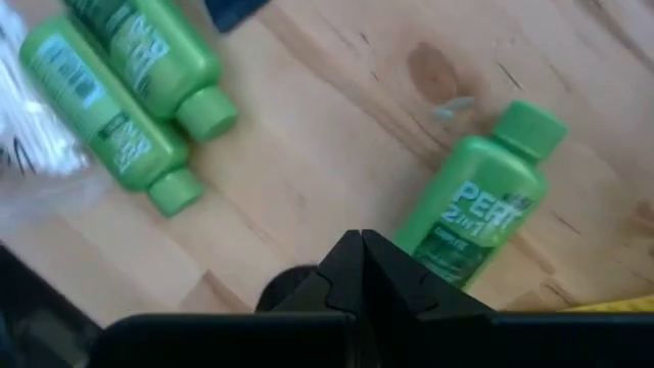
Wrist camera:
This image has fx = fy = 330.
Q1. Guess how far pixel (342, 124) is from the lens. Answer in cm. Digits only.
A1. 15.1

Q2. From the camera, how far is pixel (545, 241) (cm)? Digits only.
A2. 14.9

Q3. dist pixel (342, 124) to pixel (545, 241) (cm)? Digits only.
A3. 10.6

